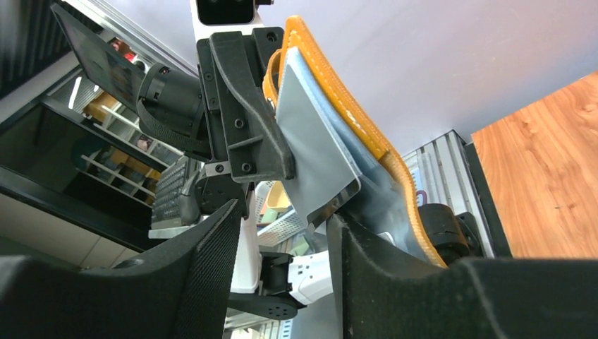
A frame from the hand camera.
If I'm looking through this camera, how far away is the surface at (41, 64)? 143.8 inches.
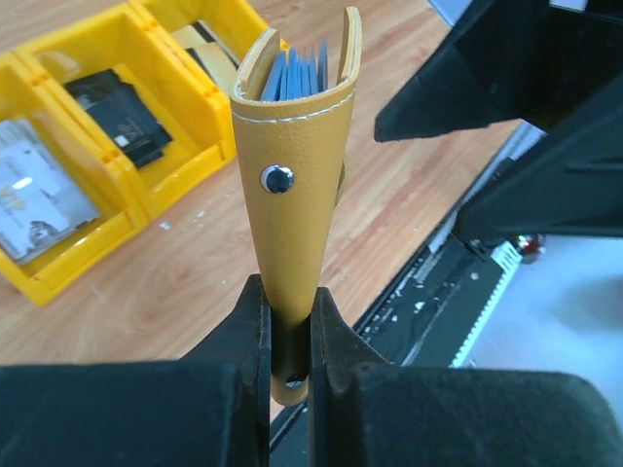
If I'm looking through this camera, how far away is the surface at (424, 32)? 28.4 inches.
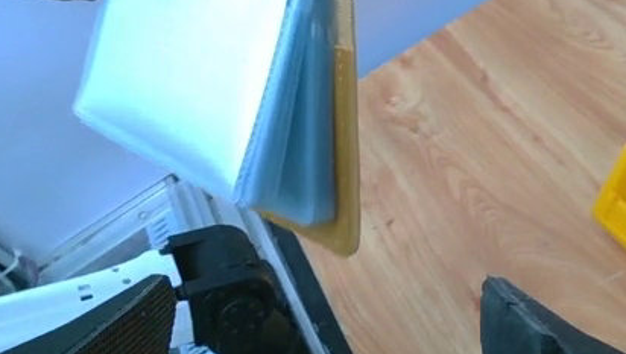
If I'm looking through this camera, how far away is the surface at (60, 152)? 29.6 inches.
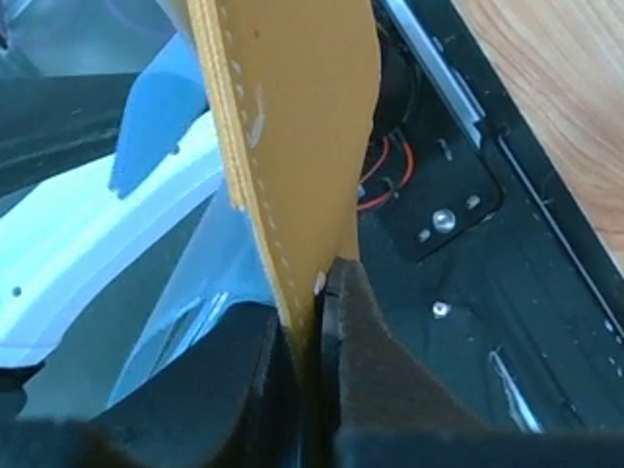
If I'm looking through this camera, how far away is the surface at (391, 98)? 18.5 inches.
